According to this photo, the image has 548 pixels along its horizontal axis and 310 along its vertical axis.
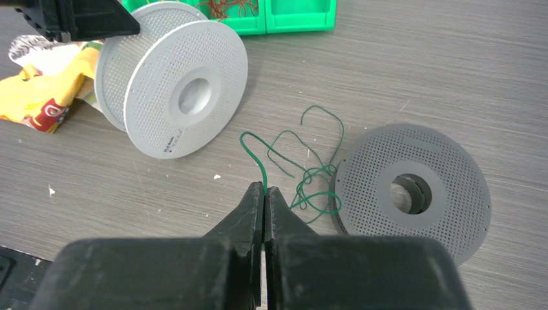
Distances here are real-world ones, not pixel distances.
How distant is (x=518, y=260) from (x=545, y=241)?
51 millimetres

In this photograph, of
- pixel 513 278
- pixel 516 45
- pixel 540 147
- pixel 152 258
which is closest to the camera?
pixel 152 258

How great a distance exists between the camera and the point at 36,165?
47.8 centimetres

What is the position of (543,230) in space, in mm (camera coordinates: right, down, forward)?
(401, 105, 406)

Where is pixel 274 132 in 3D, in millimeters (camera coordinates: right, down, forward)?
(7, -45, 473)

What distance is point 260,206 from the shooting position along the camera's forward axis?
0.111 metres

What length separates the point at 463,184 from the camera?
365 mm

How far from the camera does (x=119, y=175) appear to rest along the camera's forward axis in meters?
0.465

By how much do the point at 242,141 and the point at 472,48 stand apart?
44.8 cm

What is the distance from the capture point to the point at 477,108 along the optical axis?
1.527 ft

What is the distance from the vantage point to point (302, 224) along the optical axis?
9.2 cm

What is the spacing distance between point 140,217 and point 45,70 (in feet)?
1.145

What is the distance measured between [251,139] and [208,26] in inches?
7.72

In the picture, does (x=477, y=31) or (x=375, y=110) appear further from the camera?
(x=477, y=31)

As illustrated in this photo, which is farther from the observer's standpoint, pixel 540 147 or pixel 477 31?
pixel 477 31

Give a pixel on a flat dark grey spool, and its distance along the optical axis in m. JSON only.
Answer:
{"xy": [446, 174], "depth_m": 0.370}

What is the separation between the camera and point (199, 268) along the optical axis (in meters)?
0.033

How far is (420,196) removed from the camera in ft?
1.311

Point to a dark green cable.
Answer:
(254, 159)
